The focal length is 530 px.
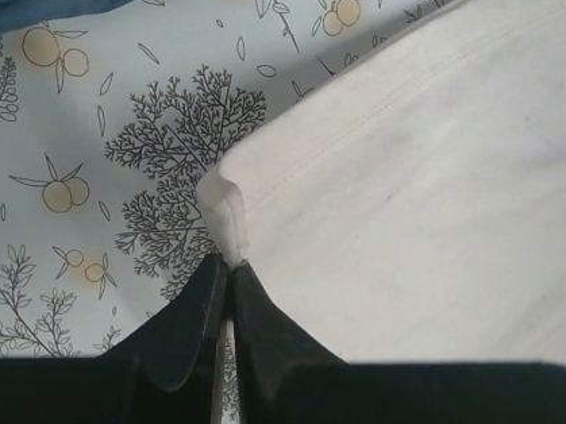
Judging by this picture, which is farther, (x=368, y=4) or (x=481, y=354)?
(x=481, y=354)

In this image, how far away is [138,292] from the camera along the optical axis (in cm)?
19.0

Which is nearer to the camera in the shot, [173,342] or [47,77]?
[173,342]

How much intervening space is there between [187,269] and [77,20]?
0.306ft

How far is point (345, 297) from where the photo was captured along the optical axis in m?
0.235

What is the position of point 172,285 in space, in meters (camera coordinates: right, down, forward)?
(-0.041, 0.027, 0.195)

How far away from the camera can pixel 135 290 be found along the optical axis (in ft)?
0.622

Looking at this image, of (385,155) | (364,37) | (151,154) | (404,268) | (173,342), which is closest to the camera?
(173,342)

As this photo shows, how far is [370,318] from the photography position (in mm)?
244

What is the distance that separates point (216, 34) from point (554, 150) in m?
0.168

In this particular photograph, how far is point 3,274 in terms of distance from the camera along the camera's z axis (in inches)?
6.62

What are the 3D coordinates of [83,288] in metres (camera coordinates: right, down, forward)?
(-0.070, 0.027, 0.181)

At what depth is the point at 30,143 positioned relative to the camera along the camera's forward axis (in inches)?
6.31

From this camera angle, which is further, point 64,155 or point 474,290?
point 474,290

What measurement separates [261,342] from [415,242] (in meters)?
0.167

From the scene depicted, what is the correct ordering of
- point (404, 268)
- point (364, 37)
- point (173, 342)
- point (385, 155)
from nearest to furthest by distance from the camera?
point (173, 342)
point (364, 37)
point (385, 155)
point (404, 268)

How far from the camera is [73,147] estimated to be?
0.166 meters

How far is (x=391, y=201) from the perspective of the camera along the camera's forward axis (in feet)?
0.747

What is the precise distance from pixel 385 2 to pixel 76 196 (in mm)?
131

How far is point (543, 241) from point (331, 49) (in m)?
0.156

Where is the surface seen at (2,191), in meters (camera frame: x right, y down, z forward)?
(-0.090, -0.007, 0.161)

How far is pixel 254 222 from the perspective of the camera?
7.99 inches

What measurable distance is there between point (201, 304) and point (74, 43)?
0.100 m
